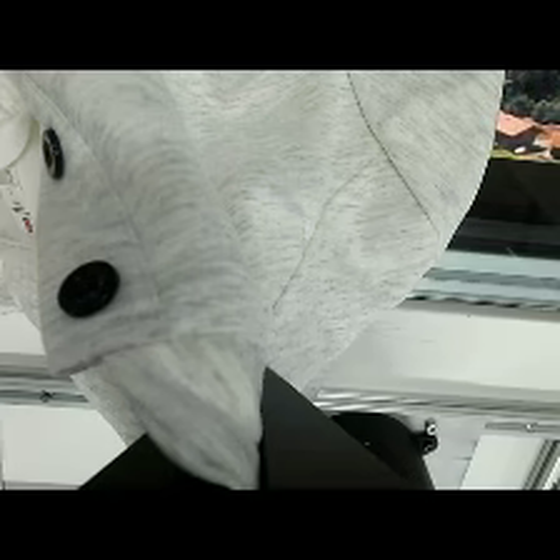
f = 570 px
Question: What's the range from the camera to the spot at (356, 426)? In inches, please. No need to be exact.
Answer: 19 in.

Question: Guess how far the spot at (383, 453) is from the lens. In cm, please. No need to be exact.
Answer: 46 cm.

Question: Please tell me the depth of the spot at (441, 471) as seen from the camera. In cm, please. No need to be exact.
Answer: 53 cm.

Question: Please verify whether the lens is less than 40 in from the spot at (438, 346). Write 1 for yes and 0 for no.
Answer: 1

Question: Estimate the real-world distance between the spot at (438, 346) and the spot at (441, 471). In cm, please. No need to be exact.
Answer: 14 cm.

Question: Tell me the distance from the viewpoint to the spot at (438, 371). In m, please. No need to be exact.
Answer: 0.48 m.

